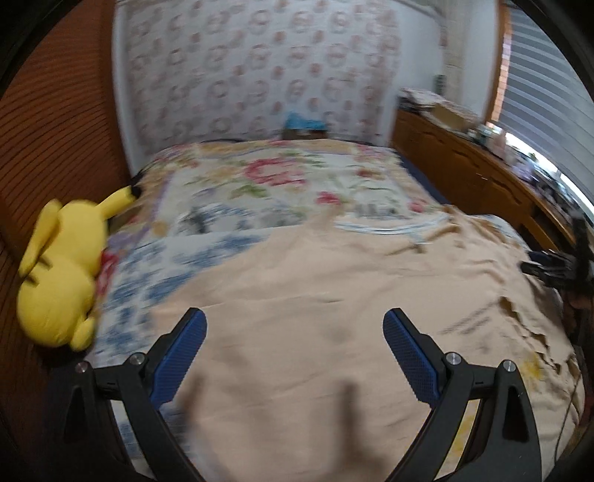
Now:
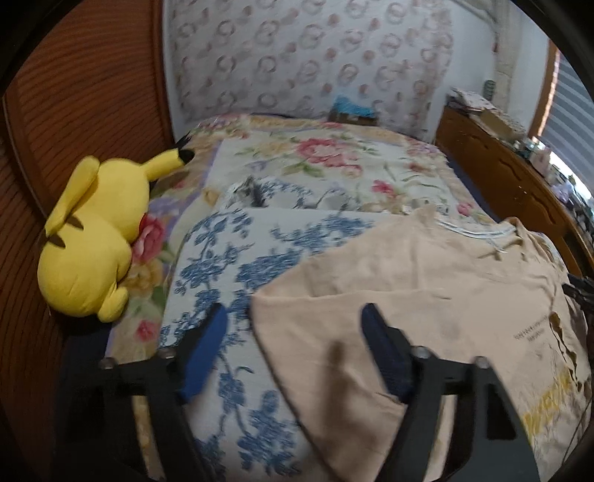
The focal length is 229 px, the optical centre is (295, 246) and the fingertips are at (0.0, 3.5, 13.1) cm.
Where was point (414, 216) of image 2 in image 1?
[308, 224]
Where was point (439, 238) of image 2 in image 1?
[335, 242]
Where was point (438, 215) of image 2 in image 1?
[342, 219]
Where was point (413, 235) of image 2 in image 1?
[302, 243]
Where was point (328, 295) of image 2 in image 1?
[207, 305]
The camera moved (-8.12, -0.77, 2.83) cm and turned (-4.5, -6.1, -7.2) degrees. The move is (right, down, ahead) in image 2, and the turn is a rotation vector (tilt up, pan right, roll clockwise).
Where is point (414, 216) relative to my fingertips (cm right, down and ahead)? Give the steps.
Match in image 1: (308, 224)
Lens distortion: too large to triangulate
Depth ≈ 21.4 cm
Right of the camera ≈ 12.5 cm
Down from the camera ≈ -3.1 cm
Offset = (right, down, depth) - fingertips = (12.5, -3.1, 21.4) - (0.0, 3.5, 13.1) = (12.5, -6.6, 8.3) cm
If I closed now, would that point be between the fingertips? no
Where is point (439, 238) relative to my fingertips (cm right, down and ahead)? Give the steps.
Match in image 1: (335, 242)
Lens distortion: too large to triangulate
Depth ≈ 20.4 cm
Right of the camera ≈ 15.1 cm
Down from the camera ≈ -0.8 cm
Offset = (right, down, depth) - fingertips = (15.1, -0.8, 20.4) - (0.0, 3.5, 13.1) = (15.1, -4.3, 7.3) cm
If I closed now, would that point be between the fingertips? no
